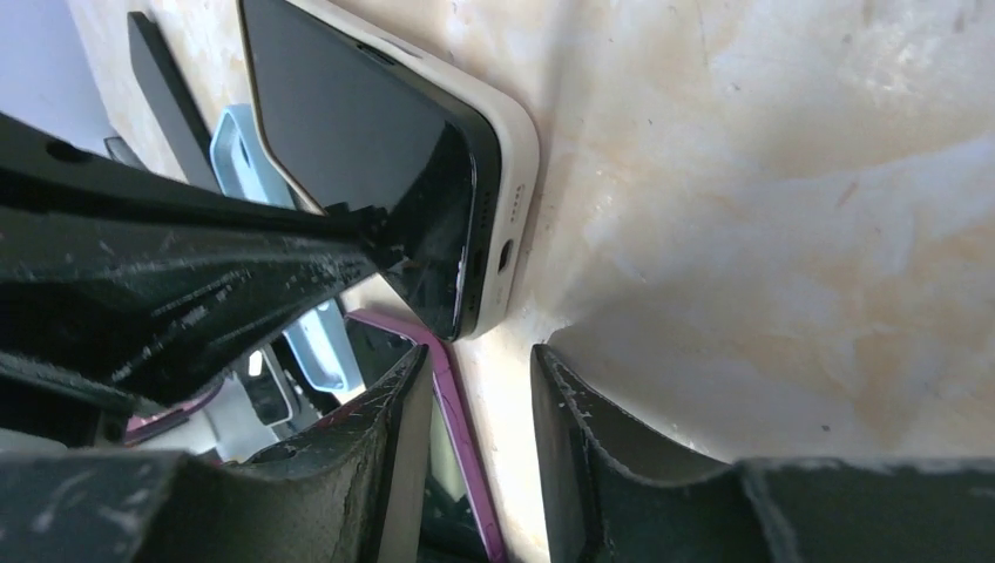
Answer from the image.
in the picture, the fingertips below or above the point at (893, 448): above
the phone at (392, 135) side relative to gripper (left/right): left
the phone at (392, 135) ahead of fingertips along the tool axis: 3.8cm
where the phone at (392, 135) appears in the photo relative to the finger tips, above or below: above
